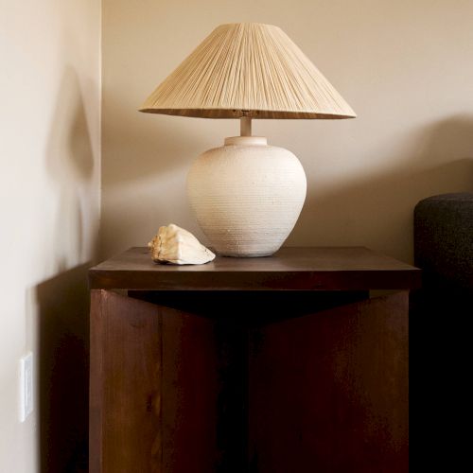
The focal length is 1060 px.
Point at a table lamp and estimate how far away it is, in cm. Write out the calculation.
Position in the image: (246, 163)
Endpoints: (246, 255), (248, 23)
Apparent size = √((248 − 246)² + (255 − 23)²) = 232 px
Actual size ≈ 51.7 cm
Distance = focal length × actual size ÷ apparent size = 1060 × 51.7 ÷ 232 = 236.2 cm
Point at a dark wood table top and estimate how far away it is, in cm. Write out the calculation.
Position in the image: (259, 272)
Endpoints: (89, 275), (418, 270)
Apparent size = √((418 − 89)² + (275 − 270)²) = 329 px
Actual size ≈ 66.1 cm
Distance = focal length × actual size ÷ apparent size = 1060 × 66.1 ÷ 329 = 213.0 cm
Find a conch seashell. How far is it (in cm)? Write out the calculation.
Position in the image: (178, 247)
Endpoints: (149, 241), (214, 256)
Apparent size = √((214 − 149)² + (256 − 241)²) = 67 px
Actual size ≈ 13.9 cm
Distance = focal length × actual size ÷ apparent size = 1060 × 13.9 ÷ 67 = 219.9 cm
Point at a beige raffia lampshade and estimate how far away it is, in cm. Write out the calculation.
Position in the image: (248, 79)
Endpoints: (166, 78), (331, 85)
Apparent size = √((331 − 166)² + (85 − 78)²) = 165 px
Actual size ≈ 36.2 cm
Distance = focal length × actual size ÷ apparent size = 1060 × 36.2 ÷ 165 = 232.6 cm
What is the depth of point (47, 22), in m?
2.298
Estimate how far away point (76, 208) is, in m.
2.575
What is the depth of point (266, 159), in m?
2.370
